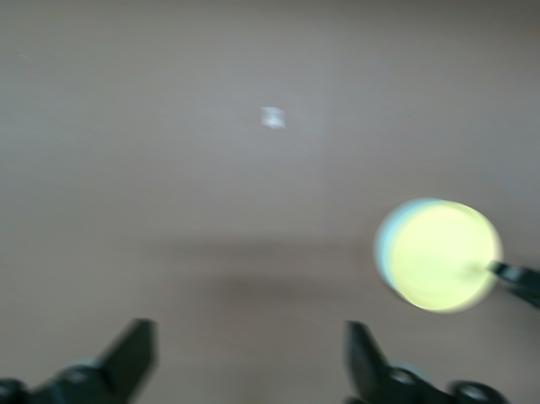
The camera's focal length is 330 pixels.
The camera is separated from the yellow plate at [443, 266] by fifty-five centimetres.
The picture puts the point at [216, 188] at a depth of fifty-six centimetres.
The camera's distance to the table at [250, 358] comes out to sixty centimetres.
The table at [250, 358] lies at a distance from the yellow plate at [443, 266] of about thirty-eight centimetres.
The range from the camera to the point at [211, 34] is fifty-three centimetres.
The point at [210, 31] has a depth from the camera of fifty-three centimetres.
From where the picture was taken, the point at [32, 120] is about fifty-four centimetres away.
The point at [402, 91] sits fifty-four centimetres from the camera.
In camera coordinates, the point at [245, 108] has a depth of fifty-four centimetres.
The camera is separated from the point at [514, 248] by fifty-seven centimetres.
